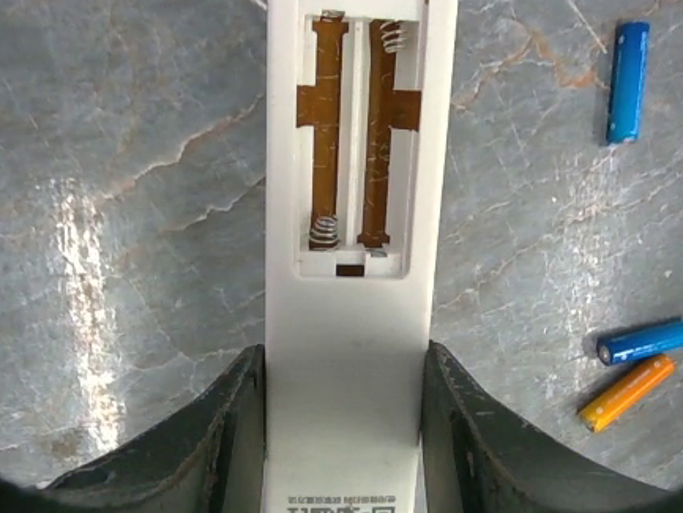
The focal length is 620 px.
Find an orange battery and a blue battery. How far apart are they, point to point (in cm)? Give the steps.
Orange battery: pixel (652, 371), depth ≈ 24.9 cm
Blue battery: pixel (631, 35), depth ≈ 22.1 cm
Offset across the image ≈ 12.7 cm
Depth offset = 24.9 − 22.1 = 2.8 cm
Straight-line distance = √(offset across the image² + depth offset²) = √(12.7² + 2.8²) = 13.0 cm
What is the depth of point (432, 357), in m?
0.135
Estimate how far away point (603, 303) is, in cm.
24.7
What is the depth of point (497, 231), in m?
0.229
